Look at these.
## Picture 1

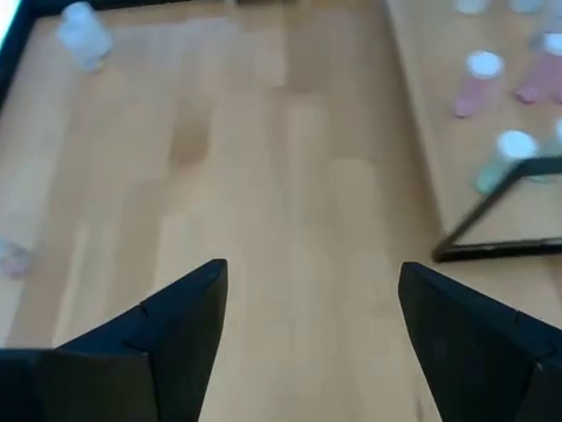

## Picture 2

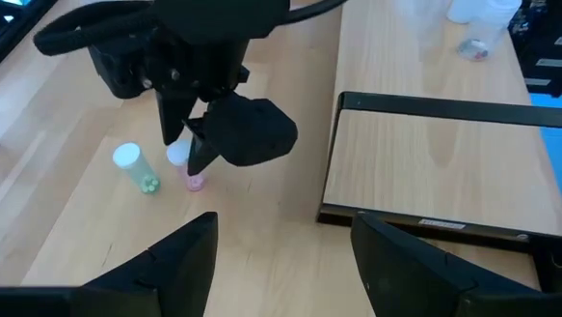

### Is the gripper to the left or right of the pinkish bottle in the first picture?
left

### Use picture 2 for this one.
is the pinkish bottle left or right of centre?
left

